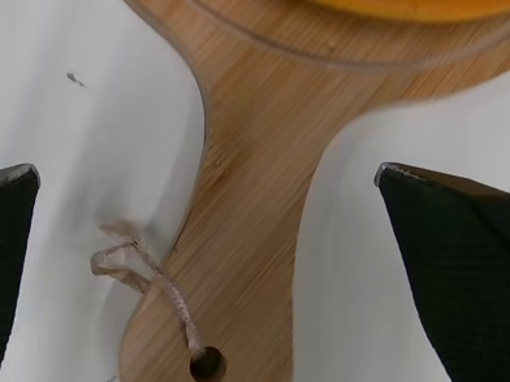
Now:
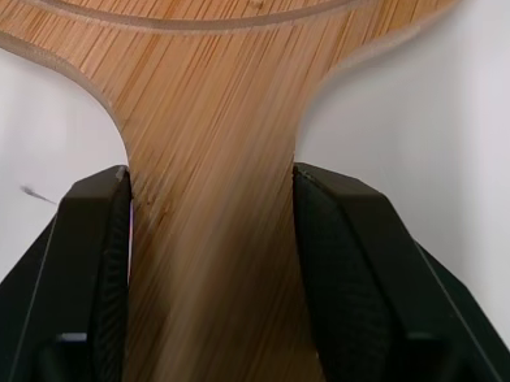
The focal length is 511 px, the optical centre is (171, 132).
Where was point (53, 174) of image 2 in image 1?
[83, 70]
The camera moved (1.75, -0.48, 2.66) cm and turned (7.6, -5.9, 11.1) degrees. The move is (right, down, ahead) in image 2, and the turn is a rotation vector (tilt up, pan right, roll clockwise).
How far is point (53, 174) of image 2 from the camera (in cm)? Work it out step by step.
Match in image 1: (83, 70)
Lens distortion: small
With the camera's turn undone = (83, 70) rotated by (-7.6, 5.9, -11.1) degrees = (133, 151)
Shift in x = 133 - 53 = 80 px
Pixels from centre = 133 - 171 = -38 px
Depth = (focal length × move right - pixels from centre × move ahead) / shift = (511 × 1.75 - (-38) × 2.66) / 80 = (894.25 - (-101.08)) / 80 = 995.33 / 80 = 12.4 cm
